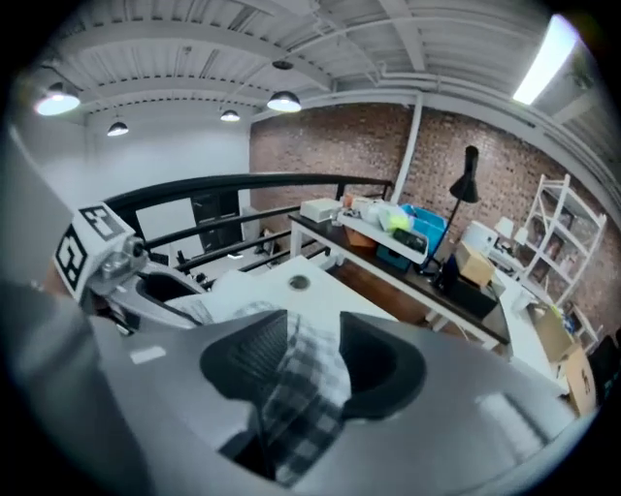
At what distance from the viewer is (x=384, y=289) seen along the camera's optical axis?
1.448 meters

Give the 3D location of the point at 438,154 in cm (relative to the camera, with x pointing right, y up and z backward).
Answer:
(191.4, 132.5, -161.5)

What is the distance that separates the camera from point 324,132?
2853 mm

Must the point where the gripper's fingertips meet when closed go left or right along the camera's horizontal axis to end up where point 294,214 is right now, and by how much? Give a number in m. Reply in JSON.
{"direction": "left", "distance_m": 0.099}

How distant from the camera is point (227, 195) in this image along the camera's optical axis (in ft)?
17.884

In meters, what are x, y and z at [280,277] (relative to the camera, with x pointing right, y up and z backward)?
(-0.089, -0.103, -0.404)

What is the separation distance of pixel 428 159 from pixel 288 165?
3.459 m

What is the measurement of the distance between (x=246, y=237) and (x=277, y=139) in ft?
14.281

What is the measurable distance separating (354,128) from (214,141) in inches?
188.58

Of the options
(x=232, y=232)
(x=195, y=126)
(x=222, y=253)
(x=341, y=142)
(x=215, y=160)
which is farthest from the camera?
(x=232, y=232)

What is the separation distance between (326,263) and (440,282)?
1192 millimetres

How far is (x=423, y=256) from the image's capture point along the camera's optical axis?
43.4 centimetres

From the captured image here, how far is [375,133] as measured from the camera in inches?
85.43

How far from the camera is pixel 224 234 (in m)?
5.721

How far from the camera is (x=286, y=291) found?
0.366m

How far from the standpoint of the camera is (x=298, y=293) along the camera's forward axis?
0.366 m

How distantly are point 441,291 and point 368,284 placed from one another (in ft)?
3.679

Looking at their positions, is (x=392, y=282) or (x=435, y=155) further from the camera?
(x=435, y=155)

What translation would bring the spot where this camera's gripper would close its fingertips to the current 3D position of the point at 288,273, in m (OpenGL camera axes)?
(-0.063, -0.043, -0.315)

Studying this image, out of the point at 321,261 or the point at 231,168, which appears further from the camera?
the point at 231,168

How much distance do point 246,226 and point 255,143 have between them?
3451 mm

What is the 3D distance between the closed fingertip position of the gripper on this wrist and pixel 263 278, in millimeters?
318

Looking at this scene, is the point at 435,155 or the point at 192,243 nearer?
the point at 435,155

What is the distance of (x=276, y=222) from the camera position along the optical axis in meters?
5.247

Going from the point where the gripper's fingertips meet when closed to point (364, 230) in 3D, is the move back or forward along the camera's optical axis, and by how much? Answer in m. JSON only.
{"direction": "forward", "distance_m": 0.445}

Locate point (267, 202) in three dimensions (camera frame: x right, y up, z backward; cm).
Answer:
(-171.6, 146.9, -535.3)

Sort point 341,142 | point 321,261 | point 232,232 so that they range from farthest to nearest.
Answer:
point 232,232, point 341,142, point 321,261
